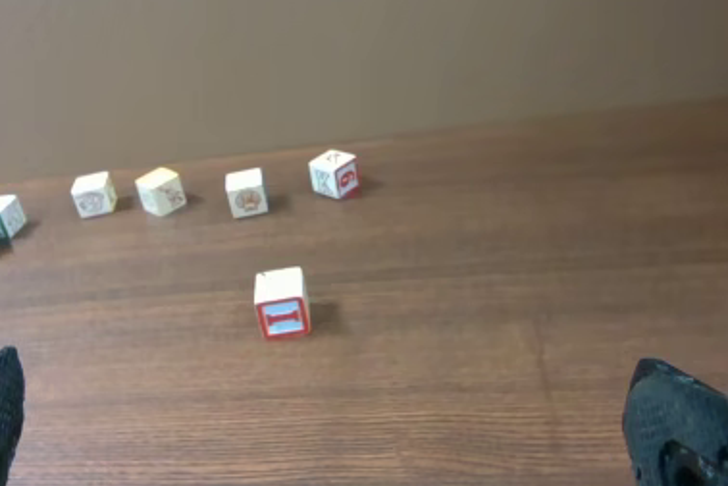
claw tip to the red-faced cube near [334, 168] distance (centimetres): 42.4
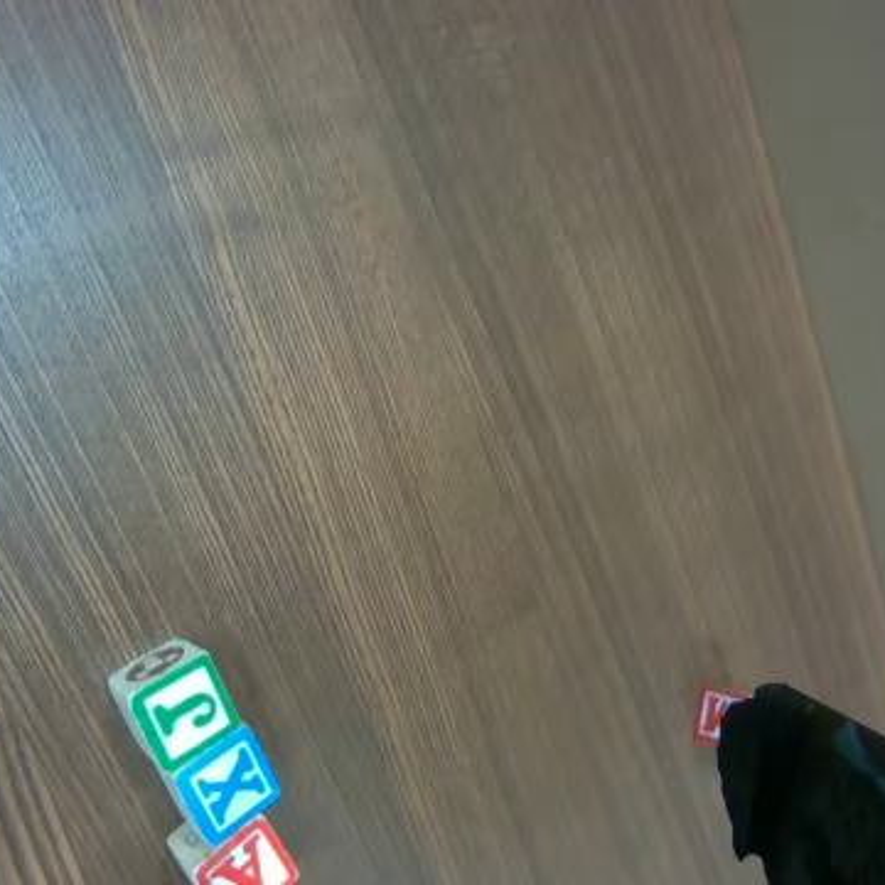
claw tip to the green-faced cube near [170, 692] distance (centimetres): 17.9
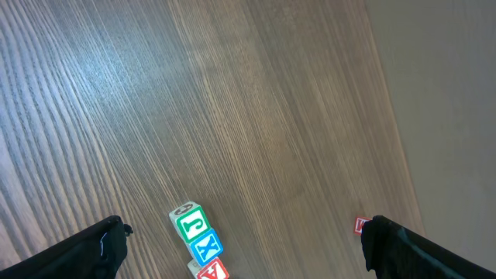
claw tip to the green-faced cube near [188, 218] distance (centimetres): 17.9
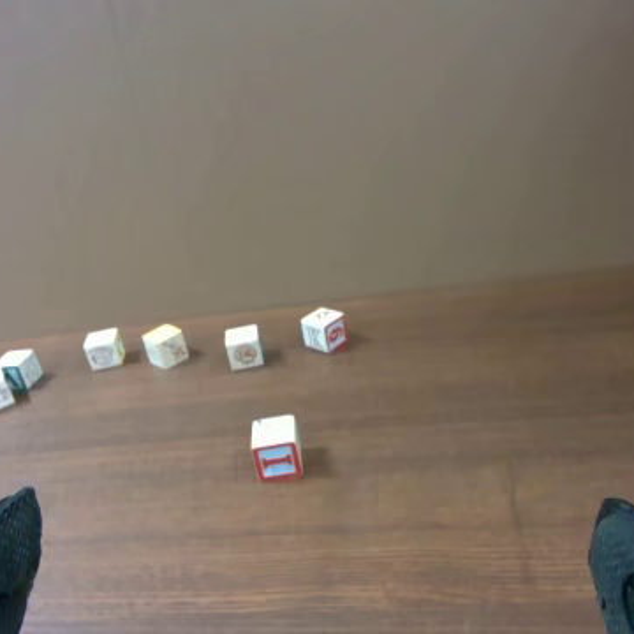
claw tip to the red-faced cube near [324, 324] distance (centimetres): 42.4
